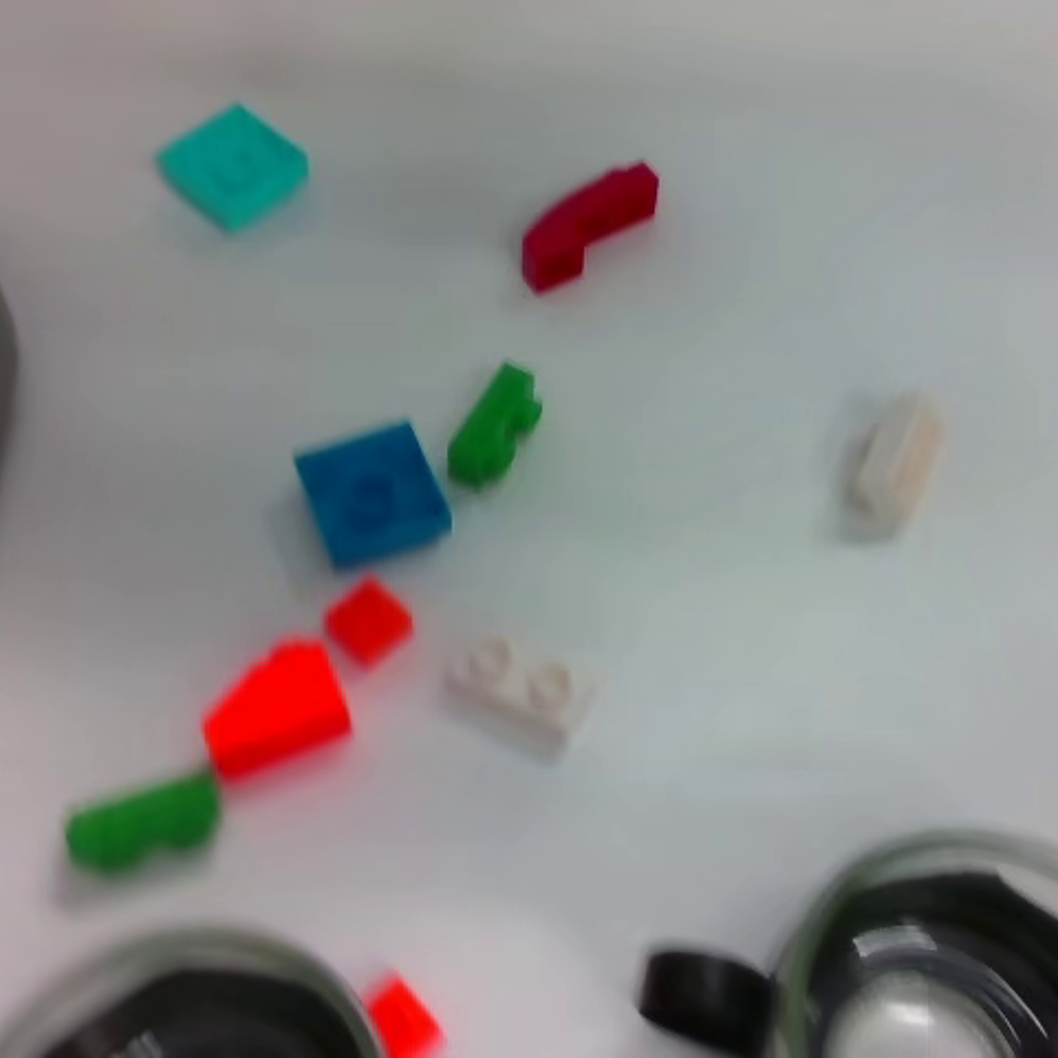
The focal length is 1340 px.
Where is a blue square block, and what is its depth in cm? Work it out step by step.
Pixel: (375, 497)
Edges: (314, 514), (433, 475)
Size in pixels = sqrt((433 - 314)**2 + (514 - 475)**2) = 125 px
True size ~ 3.1 cm
Depth = focal length * true size / size in pixels = 1340 * 3.1 / 125 = 33.2 cm
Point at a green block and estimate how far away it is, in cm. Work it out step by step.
Pixel: (503, 417)
Edges: (462, 482), (530, 376)
Size in pixels = sqrt((530 - 462)**2 + (482 - 376)**2) = 126 px
True size ~ 3.4 cm
Depth = focal length * true size / size in pixels = 1340 * 3.4 / 126 = 36.2 cm
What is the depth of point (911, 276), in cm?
38.7
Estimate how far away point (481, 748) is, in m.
0.311
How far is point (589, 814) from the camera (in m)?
0.302
